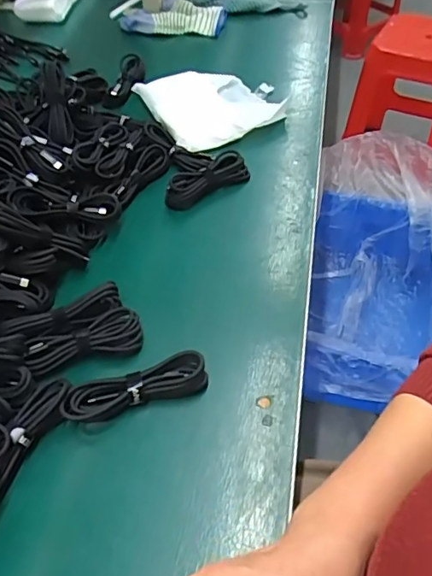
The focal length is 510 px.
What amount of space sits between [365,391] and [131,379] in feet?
2.558

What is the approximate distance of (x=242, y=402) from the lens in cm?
42.4

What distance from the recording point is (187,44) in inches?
34.34

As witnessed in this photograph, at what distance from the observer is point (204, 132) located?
0.655 meters

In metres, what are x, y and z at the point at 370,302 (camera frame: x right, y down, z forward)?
(0.441, 0.042, 1.442)

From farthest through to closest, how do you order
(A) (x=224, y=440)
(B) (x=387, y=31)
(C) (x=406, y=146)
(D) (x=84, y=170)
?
(B) (x=387, y=31) → (C) (x=406, y=146) → (D) (x=84, y=170) → (A) (x=224, y=440)

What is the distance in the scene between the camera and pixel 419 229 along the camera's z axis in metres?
1.392

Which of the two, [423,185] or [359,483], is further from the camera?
[423,185]

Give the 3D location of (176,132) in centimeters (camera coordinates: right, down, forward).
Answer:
(-5.1, -19.9, 64.7)

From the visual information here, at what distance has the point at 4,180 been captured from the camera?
54.7 centimetres

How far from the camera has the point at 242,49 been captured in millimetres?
898

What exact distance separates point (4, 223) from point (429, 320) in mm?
1134

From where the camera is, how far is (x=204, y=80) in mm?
743

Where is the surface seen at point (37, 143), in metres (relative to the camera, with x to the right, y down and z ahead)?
(-0.204, -0.166, 0.581)

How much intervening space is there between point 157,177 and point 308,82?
0.340 m

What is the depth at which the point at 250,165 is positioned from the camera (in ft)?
2.061

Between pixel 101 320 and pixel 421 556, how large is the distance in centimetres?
32.1

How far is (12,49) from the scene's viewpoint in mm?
839

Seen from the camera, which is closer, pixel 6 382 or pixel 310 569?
pixel 310 569

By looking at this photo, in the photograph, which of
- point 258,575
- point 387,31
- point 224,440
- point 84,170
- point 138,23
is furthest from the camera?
point 387,31

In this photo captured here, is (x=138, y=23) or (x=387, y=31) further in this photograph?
(x=387, y=31)

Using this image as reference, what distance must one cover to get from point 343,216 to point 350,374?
54.9 cm

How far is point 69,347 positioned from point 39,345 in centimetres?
2.6
